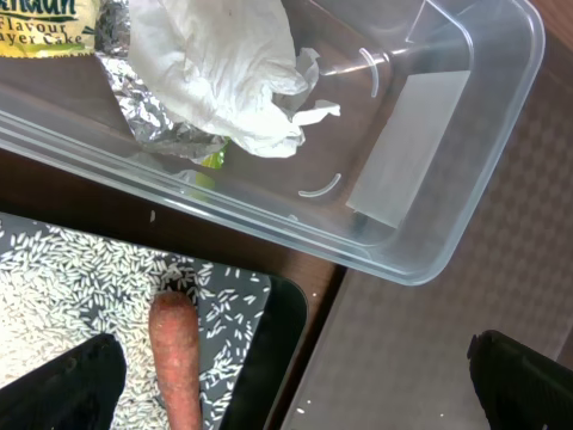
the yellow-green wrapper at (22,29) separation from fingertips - 18.4 cm
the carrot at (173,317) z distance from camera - 21.1 cm
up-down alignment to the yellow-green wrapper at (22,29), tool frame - up by 7.2 cm
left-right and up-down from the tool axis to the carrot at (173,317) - left by 6.5 cm / down by 7.0 cm
